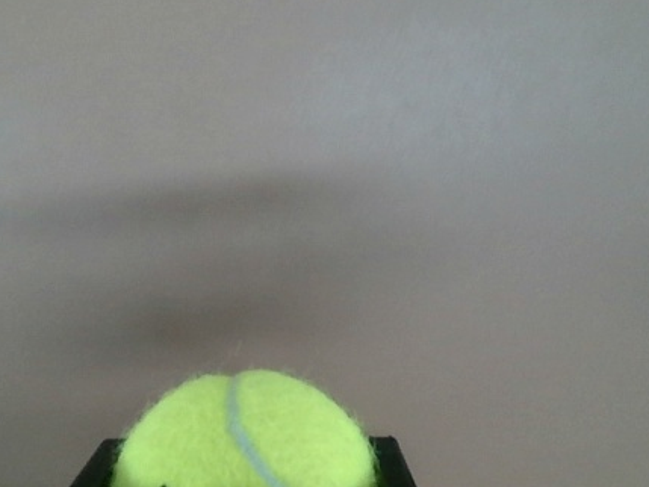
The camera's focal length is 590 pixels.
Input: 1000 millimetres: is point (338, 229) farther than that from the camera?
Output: No.
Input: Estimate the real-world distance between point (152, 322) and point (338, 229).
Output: Approximately 168 millimetres.
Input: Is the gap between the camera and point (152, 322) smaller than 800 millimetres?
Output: Yes.
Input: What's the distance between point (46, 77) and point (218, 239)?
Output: Approximately 180 millimetres.
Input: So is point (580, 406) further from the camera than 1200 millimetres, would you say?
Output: No.
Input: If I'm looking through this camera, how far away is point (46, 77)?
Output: Approximately 433 millimetres.
